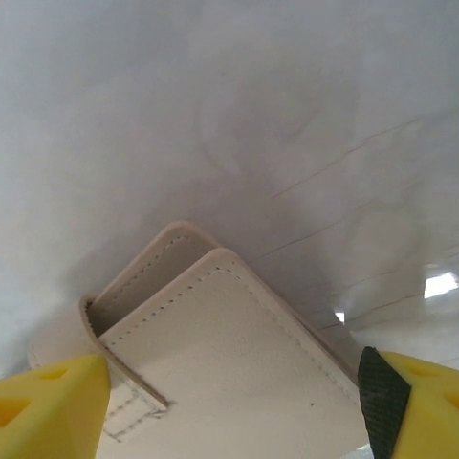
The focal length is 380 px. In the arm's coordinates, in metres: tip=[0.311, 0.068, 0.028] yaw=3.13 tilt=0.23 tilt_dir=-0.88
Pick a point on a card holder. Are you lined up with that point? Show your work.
Card holder: at (225, 335)
Spot straight below the gripper: (236, 365)
Error right in the picture ≈ -0.002 m
Error up in the picture ≈ 0.009 m
Picture right, in the arm's axes = (cos(yaw), sin(yaw)) = (cos(3.13), sin(3.13)) = (-1.000, 0.012)
Picture up, in the arm's axes = (-sin(yaw), cos(yaw)) = (-0.012, -1.000)
Move = error right × picture right + error up × picture up = -0.002 × (-1.000, 0.012) + 0.009 × (-0.012, -1.000) = (0.002, -0.009) m
New position = tip + move = (0.311, 0.068) + (0.002, -0.009) = (0.313, 0.059) m
Distance to move = √(0.002² + (-0.009)²) = 0.009 m
Lined up (within 0.02 m)? 0.009 < 0.02, so yes
